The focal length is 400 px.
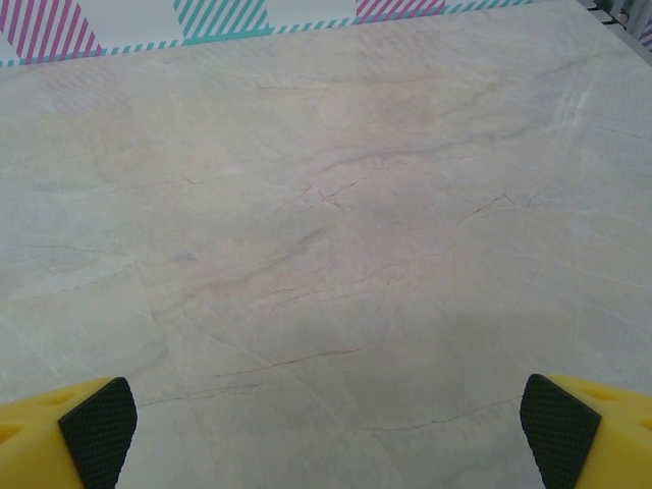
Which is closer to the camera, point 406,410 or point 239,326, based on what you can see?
point 406,410

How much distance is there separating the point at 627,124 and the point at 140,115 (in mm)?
331

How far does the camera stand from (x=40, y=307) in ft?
0.656

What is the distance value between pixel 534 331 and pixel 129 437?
0.509 ft

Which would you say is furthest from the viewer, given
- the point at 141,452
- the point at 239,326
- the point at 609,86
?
the point at 609,86

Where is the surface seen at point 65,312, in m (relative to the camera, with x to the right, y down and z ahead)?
(-0.126, 0.033, 0.196)

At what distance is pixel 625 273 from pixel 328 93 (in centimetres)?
21.6

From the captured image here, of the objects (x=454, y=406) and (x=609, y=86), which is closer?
(x=454, y=406)

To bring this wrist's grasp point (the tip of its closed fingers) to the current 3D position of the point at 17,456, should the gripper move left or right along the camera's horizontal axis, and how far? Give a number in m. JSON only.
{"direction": "left", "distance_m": 0.048}

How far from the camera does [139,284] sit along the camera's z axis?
0.667 ft

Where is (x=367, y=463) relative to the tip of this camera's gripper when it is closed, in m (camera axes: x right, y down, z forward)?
(0.015, 0.043, 0.051)

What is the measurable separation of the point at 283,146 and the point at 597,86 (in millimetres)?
220

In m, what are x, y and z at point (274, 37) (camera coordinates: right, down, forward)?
(-0.042, -0.190, 0.361)

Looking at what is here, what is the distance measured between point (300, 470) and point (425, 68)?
0.284 m

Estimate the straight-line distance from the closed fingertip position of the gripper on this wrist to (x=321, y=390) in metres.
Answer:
0.073

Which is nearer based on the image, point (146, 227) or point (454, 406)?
point (454, 406)

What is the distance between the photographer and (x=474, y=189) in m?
0.223

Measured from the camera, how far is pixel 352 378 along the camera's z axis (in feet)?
0.536

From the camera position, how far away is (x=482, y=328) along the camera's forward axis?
17.2 centimetres

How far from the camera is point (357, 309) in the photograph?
183 millimetres

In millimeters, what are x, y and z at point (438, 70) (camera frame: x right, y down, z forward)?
(89, -133, 301)

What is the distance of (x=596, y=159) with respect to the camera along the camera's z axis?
0.229 metres

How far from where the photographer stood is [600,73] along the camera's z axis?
28.1cm

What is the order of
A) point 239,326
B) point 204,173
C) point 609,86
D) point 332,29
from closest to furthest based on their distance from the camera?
point 239,326 < point 204,173 < point 609,86 < point 332,29

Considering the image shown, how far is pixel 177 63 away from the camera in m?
0.346

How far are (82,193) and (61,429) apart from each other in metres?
0.219

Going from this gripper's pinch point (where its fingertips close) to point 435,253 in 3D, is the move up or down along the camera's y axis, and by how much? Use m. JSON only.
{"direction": "up", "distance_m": 0.032}
